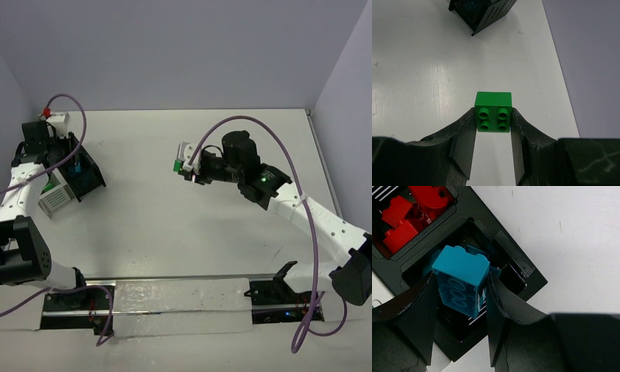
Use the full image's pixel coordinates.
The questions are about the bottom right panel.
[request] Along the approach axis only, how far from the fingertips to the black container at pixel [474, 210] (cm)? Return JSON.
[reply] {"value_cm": 5.1}
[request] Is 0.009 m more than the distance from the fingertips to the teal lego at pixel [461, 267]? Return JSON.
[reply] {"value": false}
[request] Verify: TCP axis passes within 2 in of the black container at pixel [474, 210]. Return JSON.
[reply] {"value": true}
